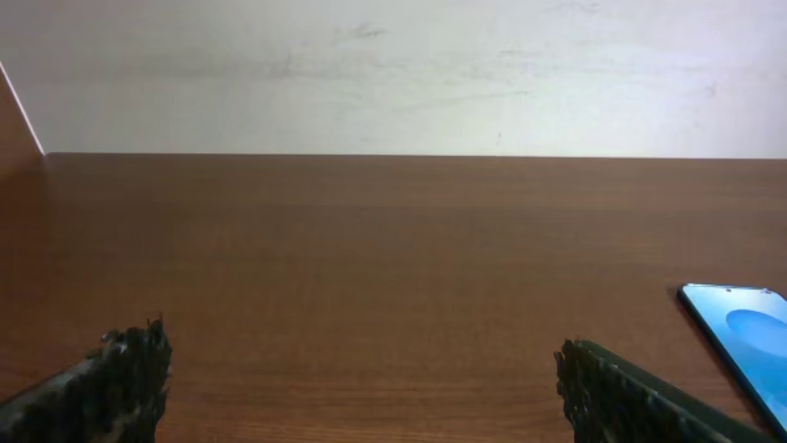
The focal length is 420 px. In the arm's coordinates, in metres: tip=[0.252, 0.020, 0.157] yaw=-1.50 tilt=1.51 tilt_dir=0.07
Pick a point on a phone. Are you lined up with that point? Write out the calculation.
Phone: at (739, 313)
Spot straight below the gripper: below the picture
Error right in the picture ≈ 0.281 m
Error up in the picture ≈ 0.178 m
Picture right, in the arm's axes = (cos(yaw), sin(yaw)) = (cos(-1.50), sin(-1.50)) = (0.071, -0.997)
Picture up, in the arm's axes = (-sin(yaw), cos(yaw)) = (0.997, 0.071)
Move = error right × picture right + error up × picture up = 0.281 × (0.071, -0.997) + 0.178 × (0.997, 0.071) = (0.197, -0.268) m
Target = tip + move = (0.252, 0.020) + (0.197, -0.268) = (0.449, -0.248) m
Length of the move = √(0.197² + (-0.268)²) = 0.333 m
Lined up (within 0.02 m)? 0.333 ≥ 0.02, so no
